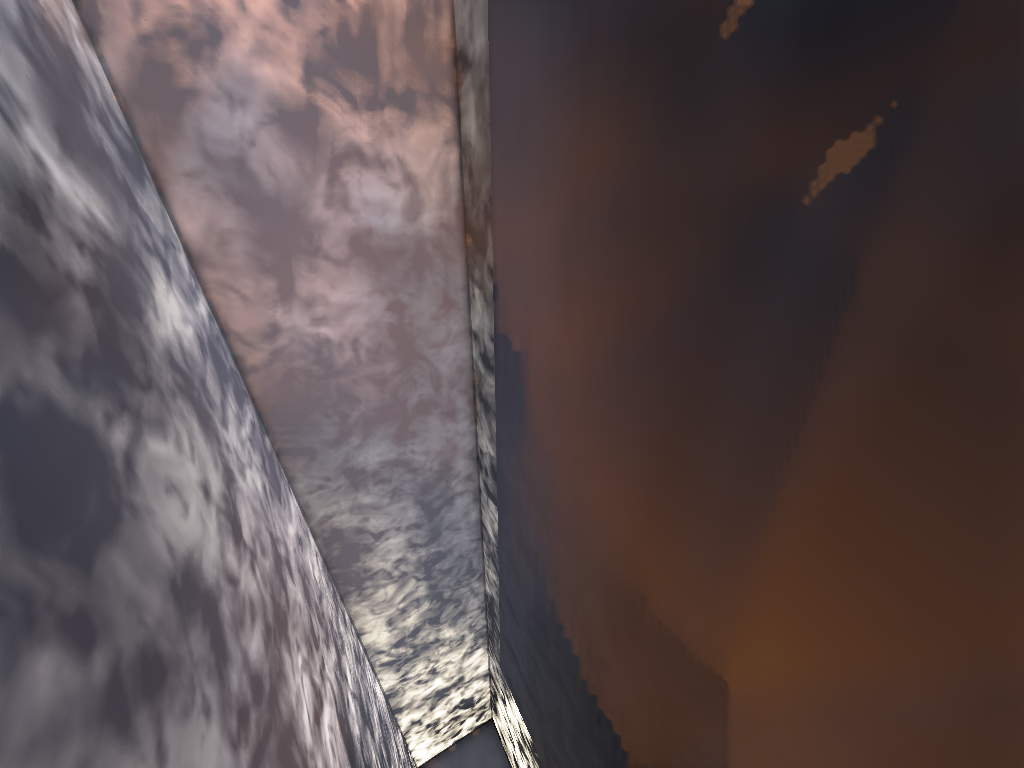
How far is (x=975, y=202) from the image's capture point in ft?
0.275

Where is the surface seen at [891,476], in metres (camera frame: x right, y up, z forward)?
(0.107, -0.026, 0.110)

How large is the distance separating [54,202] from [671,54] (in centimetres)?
21.1

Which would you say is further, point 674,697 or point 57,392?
point 674,697

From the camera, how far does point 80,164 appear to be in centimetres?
15.1

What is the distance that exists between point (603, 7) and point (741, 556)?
0.750 feet

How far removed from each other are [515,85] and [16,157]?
205 millimetres

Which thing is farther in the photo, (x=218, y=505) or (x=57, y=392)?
(x=218, y=505)

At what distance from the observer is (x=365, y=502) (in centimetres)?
44.1

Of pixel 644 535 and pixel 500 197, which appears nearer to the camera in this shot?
pixel 644 535

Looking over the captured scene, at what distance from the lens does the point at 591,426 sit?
23.8cm

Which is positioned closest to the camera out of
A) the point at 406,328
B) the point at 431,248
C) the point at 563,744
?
the point at 431,248

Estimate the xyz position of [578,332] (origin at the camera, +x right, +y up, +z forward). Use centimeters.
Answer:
(3.8, 3.0, 22.5)

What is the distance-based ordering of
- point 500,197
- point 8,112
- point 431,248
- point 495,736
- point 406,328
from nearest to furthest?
point 8,112 → point 500,197 → point 431,248 → point 406,328 → point 495,736

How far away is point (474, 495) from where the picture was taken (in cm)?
52.7

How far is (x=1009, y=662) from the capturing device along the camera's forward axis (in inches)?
3.85

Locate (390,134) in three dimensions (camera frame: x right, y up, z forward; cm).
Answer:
(-8.8, 18.0, 28.1)

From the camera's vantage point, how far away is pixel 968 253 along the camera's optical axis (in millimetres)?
86

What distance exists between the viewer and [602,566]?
0.271 meters

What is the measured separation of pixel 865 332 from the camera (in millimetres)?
106

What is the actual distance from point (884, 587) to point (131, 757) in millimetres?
206

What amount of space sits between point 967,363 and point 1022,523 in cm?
3.9
